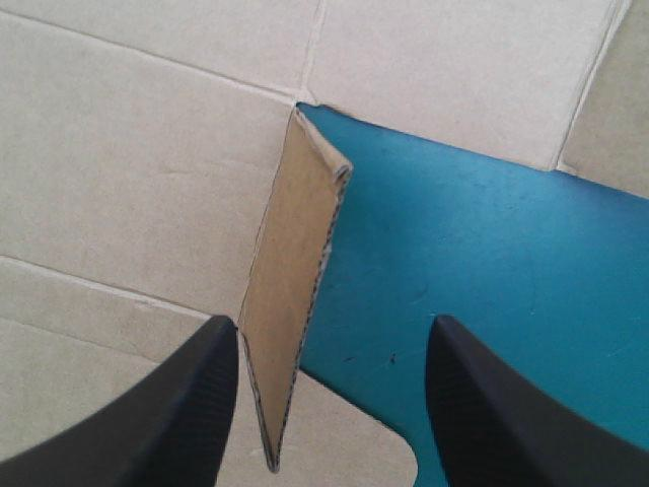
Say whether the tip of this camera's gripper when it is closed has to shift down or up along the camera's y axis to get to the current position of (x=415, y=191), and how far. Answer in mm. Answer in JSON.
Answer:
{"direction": "up", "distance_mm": 44}

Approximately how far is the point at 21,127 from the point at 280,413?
157 millimetres

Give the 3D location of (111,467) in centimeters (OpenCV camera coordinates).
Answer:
(-2.6, 3.1, 6.2)

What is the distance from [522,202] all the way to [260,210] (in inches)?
4.18

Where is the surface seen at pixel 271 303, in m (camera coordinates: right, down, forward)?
(-0.018, 0.028, 0.168)

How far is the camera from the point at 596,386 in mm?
219

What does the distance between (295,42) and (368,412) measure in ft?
0.53

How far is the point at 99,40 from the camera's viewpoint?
19.5 centimetres

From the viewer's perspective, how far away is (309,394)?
0.23 meters

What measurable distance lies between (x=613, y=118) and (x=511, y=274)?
71mm

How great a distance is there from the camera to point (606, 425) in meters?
0.22

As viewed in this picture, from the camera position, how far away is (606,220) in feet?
0.66

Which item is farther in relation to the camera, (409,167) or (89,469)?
(409,167)

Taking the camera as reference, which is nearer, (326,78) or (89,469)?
(89,469)

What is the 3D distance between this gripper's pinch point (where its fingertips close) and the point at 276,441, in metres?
0.04

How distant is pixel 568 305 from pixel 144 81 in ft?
0.64

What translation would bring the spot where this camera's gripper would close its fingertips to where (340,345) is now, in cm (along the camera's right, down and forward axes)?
(0.6, 2.3, 9.8)

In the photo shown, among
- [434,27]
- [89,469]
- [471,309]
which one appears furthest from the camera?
[471,309]

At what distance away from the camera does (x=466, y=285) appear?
211 millimetres

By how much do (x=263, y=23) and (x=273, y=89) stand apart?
0.02 m

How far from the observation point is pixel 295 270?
0.476 feet

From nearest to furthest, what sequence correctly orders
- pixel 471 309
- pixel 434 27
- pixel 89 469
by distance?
1. pixel 89 469
2. pixel 434 27
3. pixel 471 309

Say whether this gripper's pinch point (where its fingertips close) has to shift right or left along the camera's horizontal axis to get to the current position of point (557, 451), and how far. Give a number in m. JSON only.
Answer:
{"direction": "right", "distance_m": 0.030}

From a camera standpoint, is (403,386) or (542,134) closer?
(542,134)

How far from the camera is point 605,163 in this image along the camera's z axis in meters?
0.19

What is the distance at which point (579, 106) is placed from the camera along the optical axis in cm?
19.0

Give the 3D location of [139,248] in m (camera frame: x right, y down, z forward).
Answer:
(-0.078, 0.012, 0.214)
